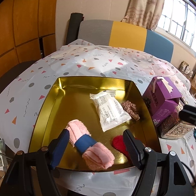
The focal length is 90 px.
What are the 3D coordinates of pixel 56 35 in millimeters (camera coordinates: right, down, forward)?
(-646, -1026, 1123)

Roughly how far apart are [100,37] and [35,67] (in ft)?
2.38

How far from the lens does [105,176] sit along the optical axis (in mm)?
145

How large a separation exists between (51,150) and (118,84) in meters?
0.31

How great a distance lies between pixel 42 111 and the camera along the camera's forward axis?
0.653 ft

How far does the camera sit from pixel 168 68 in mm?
623

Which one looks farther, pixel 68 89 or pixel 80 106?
pixel 68 89

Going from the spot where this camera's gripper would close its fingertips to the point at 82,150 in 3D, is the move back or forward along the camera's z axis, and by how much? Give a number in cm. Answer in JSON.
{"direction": "forward", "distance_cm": 2.7}

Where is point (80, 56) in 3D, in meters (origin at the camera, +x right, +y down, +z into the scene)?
(-0.108, -0.264, 0.532)

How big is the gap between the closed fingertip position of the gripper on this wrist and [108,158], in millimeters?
70

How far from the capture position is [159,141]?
216 millimetres

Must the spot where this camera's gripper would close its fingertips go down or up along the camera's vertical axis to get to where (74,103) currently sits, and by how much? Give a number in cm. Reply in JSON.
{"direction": "up", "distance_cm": 3.0}

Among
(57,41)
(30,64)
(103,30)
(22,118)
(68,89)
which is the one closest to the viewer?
(22,118)

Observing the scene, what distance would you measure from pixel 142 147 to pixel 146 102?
0.22 metres

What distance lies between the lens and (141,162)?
56 mm

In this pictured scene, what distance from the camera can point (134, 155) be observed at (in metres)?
0.07

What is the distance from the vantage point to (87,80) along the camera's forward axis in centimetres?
32.6

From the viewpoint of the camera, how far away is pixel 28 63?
56.7 centimetres

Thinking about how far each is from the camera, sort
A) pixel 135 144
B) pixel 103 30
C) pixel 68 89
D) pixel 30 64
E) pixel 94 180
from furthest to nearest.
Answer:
pixel 103 30, pixel 30 64, pixel 68 89, pixel 94 180, pixel 135 144

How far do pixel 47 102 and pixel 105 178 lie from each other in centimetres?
24.1

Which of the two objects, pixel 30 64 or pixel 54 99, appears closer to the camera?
pixel 54 99

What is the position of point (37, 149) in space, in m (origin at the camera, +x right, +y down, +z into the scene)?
(-0.134, 0.112, 0.149)

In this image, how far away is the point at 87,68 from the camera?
17.89 inches

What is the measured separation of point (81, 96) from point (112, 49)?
0.70 metres

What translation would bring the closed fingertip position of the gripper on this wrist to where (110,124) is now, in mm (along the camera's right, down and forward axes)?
(34, 20, 96)

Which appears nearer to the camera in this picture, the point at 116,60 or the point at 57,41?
the point at 116,60

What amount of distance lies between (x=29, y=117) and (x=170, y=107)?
1.321 feet
